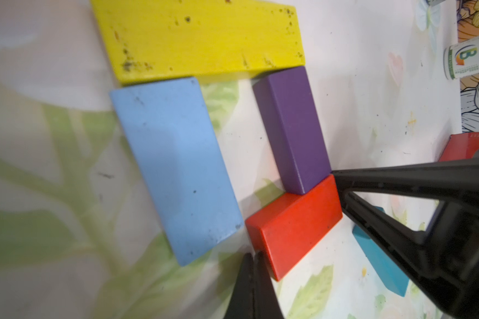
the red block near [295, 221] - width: 3.2 cm
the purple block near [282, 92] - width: 3.1 cm
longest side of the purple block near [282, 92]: 6.1 cm
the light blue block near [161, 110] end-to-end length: 6.1 cm
